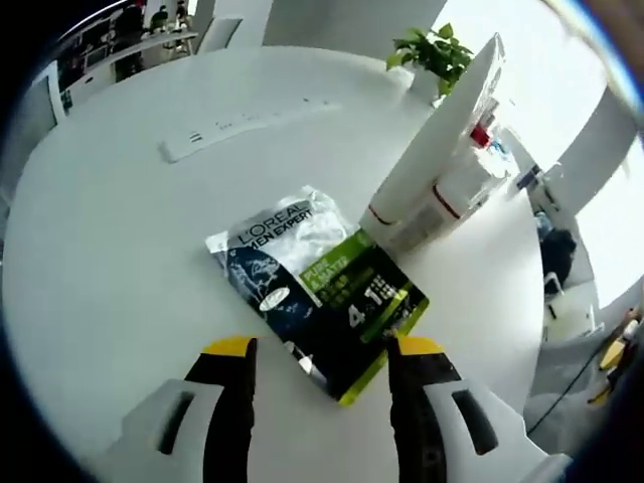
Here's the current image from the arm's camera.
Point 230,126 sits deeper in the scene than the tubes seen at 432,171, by 116 mm.
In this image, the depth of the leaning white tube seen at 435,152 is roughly 96 mm.
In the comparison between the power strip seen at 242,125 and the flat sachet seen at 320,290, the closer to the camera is the flat sachet.
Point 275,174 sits 197 mm from the camera.
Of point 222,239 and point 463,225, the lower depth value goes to point 222,239.
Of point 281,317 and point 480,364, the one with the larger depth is point 480,364.
